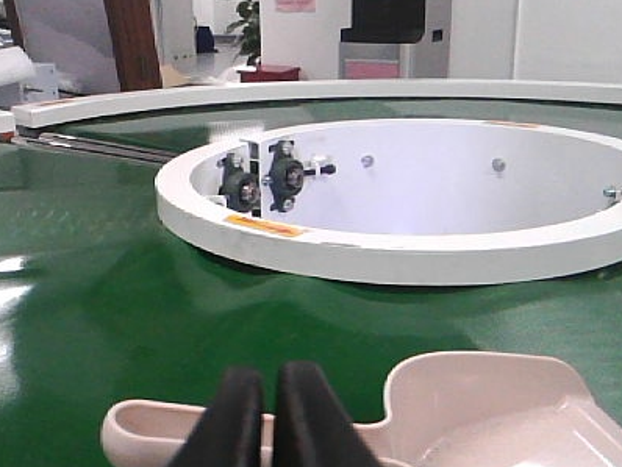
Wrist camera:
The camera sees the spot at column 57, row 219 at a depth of 33 inches.
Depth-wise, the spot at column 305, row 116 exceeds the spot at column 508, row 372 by 42 inches.
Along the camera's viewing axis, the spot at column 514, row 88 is 67 inches out.
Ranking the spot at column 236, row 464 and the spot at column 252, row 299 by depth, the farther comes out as the spot at column 252, row 299.
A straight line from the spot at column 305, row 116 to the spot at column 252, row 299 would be 37 inches long.
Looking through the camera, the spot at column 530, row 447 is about 17 inches away.
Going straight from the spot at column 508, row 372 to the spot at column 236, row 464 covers 16 inches.
